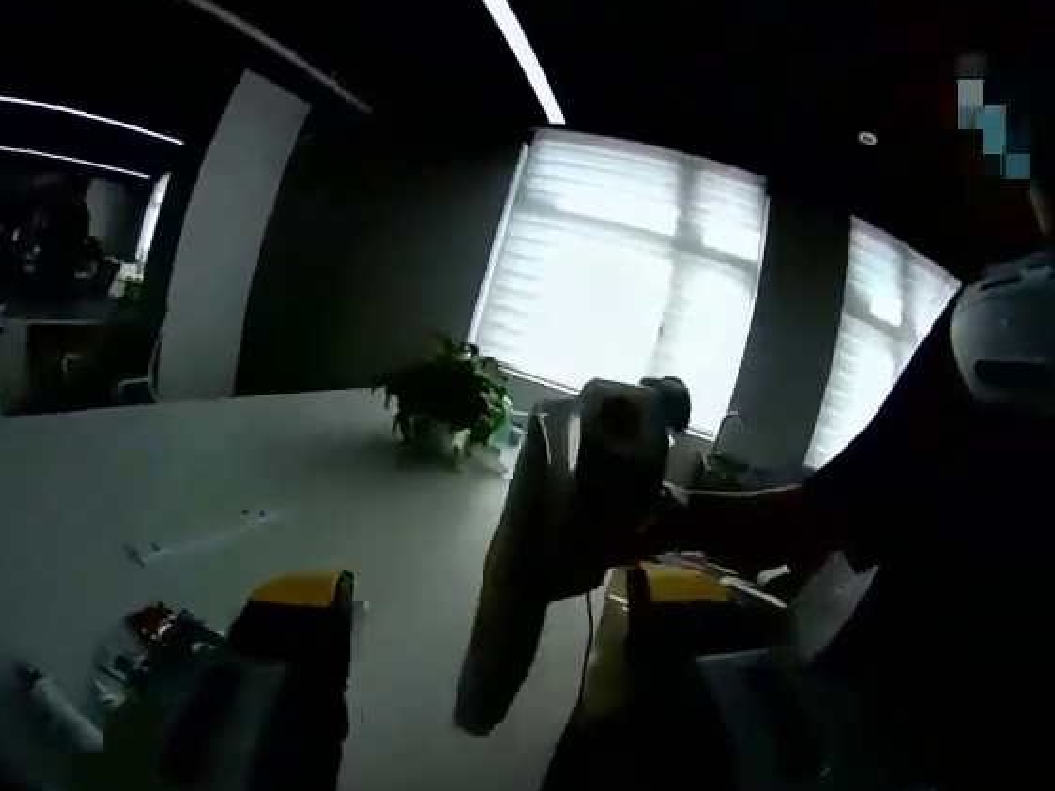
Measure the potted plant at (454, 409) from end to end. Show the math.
True span ≈ 30.5 cm
Edge pixels: (420, 362), (480, 445)
Span in pixels = √((480 - 420)² + (445 - 362)²) = 102 px
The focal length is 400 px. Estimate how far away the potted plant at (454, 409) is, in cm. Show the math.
Depth = focal length · true span / span in pixels = 400 · 30.5 / 102 = 119.6 cm
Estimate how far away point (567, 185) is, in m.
2.506
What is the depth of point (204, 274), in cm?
222.7
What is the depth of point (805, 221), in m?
1.867
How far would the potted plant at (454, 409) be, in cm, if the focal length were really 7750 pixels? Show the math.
Depth = focal length · true span / span in pixels = 7750 · 30.5 / 102 = 2317.4 cm
